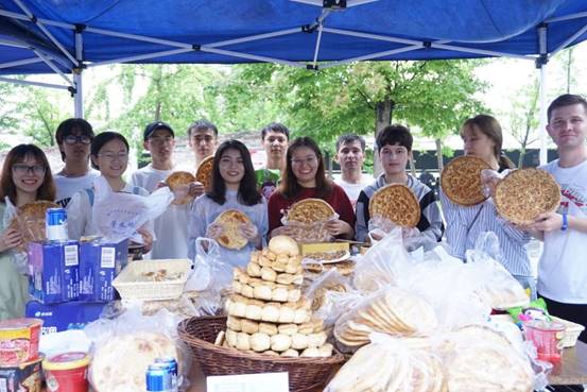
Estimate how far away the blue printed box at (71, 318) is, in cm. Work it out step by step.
Edges: (25, 313), (101, 314)
Actual span ~ 33.6 cm
Span in pixels = sqrt((101 - 25)**2 + (314 - 313)**2) = 76 px
Focal length ~ 500 px
Distance from the camera = focal length * actual span / span in pixels = 500 * 33.6 / 76 = 221.1 cm
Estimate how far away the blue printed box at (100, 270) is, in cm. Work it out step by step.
Edges: (99, 238), (100, 302)
Actual span ~ 28.5 cm
Span in pixels = sqrt((100 - 99)**2 + (302 - 238)**2) = 64 px
Distance from the camera = focal length * actual span / span in pixels = 500 * 28.5 / 64 = 222.7 cm
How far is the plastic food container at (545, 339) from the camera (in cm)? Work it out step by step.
Edges: (543, 319), (543, 361)
Actual span ~ 14.5 cm
Span in pixels = 361 - 319 = 42 px
Distance from the camera = focal length * actual span / span in pixels = 500 * 14.5 / 42 = 172.6 cm
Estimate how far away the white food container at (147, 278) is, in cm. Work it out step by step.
Edges: (112, 281), (187, 279)
Actual span ~ 31.0 cm
Span in pixels = sqrt((187 - 112)**2 + (281 - 279)**2) = 75 px
Distance from the camera = focal length * actual span / span in pixels = 500 * 31.0 / 75 = 206.7 cm
